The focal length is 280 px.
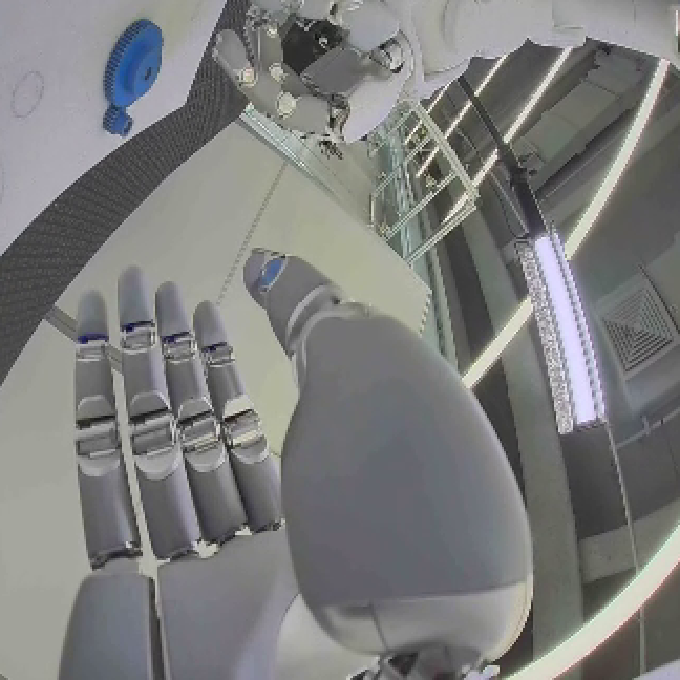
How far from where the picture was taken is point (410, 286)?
1340 millimetres

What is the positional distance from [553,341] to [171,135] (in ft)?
2.516

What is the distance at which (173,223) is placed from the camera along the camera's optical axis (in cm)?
89.6

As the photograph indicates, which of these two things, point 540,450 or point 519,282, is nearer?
point 540,450

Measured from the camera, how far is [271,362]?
1085mm

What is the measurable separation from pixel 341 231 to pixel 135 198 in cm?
92.7

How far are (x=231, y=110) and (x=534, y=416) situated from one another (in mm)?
2095

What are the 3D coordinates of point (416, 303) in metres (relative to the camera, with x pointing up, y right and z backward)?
(0.144, 0.376, -1.369)

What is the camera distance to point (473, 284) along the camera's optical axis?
7.671ft

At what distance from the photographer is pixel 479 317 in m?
2.210

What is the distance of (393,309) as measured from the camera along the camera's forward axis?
1316 mm

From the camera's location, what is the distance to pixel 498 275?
2216 millimetres

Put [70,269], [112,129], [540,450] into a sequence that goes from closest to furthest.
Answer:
[112,129]
[70,269]
[540,450]

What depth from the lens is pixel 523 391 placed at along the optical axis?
177.6 centimetres

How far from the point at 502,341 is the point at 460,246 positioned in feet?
3.255

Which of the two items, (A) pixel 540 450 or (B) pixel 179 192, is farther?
(A) pixel 540 450

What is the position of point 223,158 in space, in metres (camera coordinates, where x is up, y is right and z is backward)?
(0.567, -0.430, -0.944)

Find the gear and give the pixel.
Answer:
(135,61)
